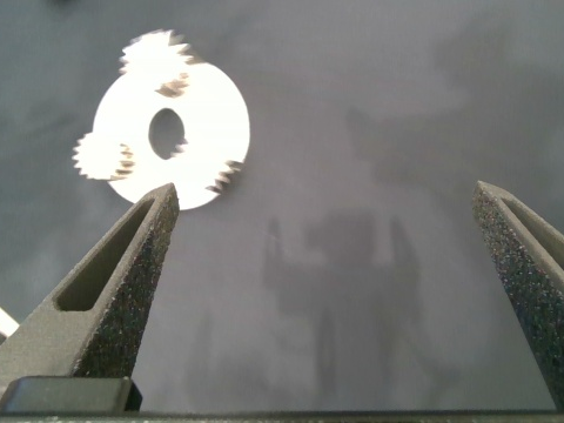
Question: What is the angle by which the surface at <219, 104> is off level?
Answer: 1°

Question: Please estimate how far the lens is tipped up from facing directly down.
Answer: 10°

